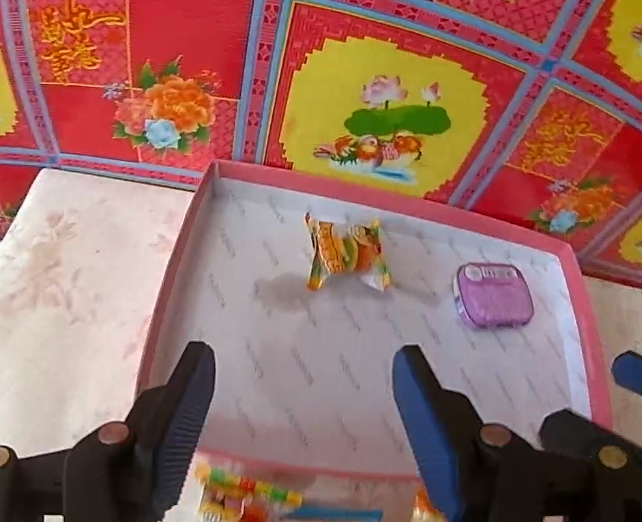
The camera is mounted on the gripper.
**Check whether the distance from the camera to the spot at (479, 120) is below 40 cm. (Y/N)**
Y

**How far is the purple snack tin @ (494, 296) to the spot at (184, 165) in centimetres? Roughly is fine. Number only.**
22

**Point to an orange-and-yellow candy packet, then give the depth in centimetres.**
(349, 254), 25 cm

